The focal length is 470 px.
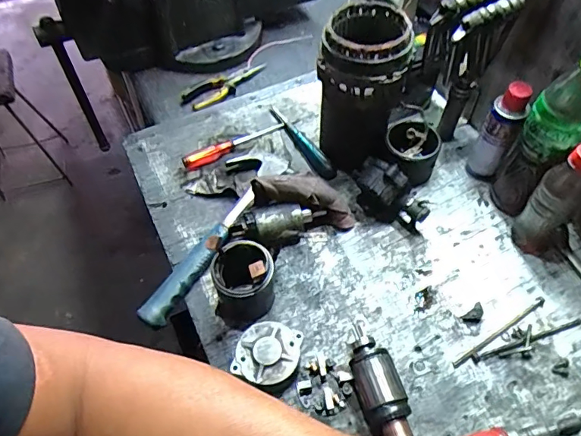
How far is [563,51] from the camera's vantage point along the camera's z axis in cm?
63.2

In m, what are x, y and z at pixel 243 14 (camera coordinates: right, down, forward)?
(-0.098, -0.421, 0.968)

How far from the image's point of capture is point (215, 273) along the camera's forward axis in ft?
1.965

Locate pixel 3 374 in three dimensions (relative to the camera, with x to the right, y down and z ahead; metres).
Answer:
(-0.169, 0.092, 0.275)

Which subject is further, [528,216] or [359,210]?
[359,210]

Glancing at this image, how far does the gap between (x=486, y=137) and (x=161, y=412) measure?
610 millimetres

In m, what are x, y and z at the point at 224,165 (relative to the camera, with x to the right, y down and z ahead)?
(-0.108, -0.085, 0.768)

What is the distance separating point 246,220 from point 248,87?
0.375 metres

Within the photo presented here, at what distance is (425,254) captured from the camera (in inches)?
27.63

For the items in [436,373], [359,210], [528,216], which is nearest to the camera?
[436,373]

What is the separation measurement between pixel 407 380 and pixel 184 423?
0.368 meters

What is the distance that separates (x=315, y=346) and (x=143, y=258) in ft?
4.512

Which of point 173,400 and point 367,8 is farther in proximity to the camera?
point 367,8

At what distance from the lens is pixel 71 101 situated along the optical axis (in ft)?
6.740

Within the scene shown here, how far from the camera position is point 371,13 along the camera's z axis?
26.89 inches

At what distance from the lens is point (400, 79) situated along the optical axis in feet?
2.090

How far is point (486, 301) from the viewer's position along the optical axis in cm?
65.8

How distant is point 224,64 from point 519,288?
26.68 inches

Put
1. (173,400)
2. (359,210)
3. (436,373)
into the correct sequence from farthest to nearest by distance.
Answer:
(359,210)
(436,373)
(173,400)

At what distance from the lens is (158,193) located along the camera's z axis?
76.0cm

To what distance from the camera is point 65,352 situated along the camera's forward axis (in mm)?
320

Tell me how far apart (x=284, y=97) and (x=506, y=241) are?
47.1cm
